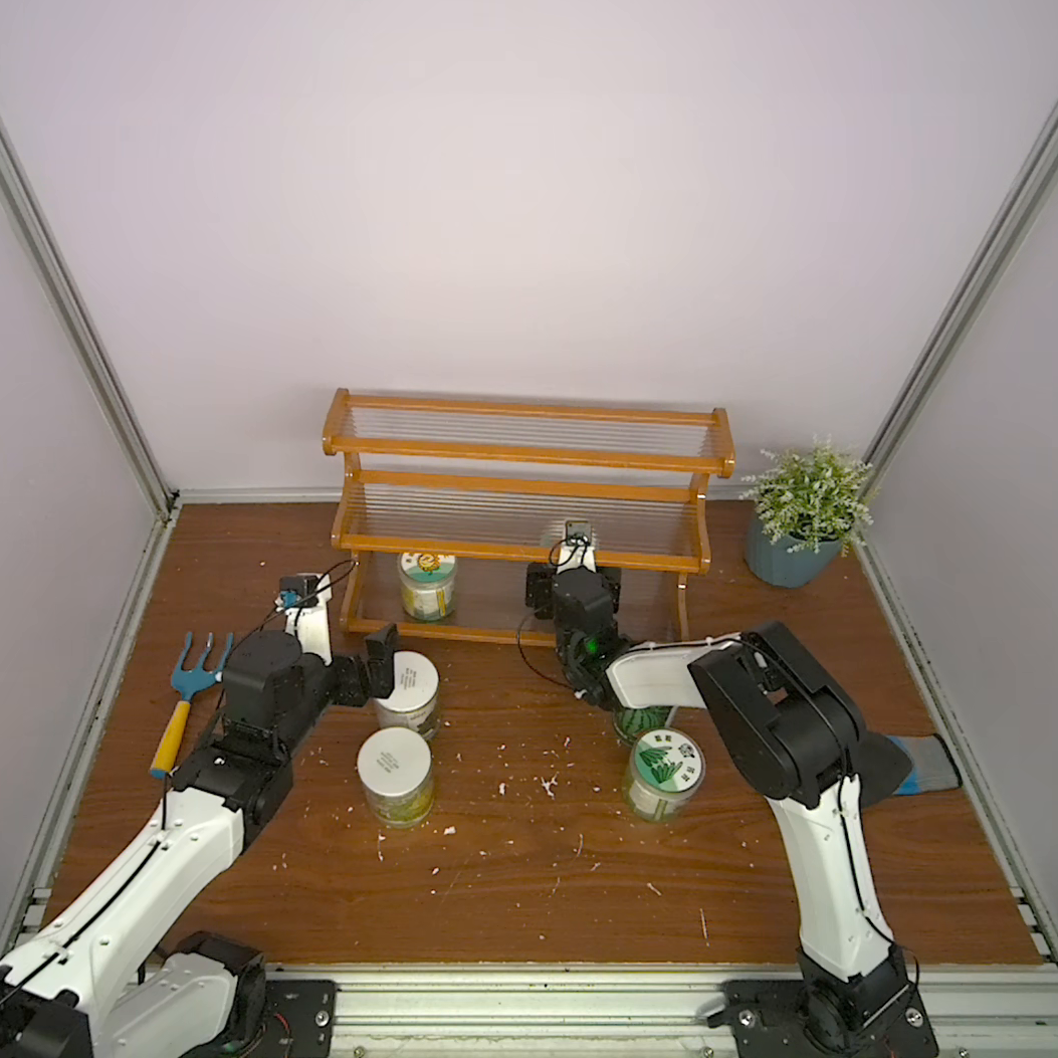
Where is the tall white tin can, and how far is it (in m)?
(394, 764), 0.826 m
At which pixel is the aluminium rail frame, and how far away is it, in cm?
(494, 1042), 74.2 cm
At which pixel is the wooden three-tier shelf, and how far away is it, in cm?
(611, 476), 127.9 cm
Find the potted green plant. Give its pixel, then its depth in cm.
(787, 540), 101.1 cm
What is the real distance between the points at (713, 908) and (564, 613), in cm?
37.0
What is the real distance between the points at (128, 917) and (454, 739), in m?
0.524
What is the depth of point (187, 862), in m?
0.526
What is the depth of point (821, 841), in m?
0.597
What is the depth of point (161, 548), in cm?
120.7
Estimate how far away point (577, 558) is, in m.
0.898
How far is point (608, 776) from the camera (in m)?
0.916
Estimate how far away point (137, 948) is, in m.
0.480
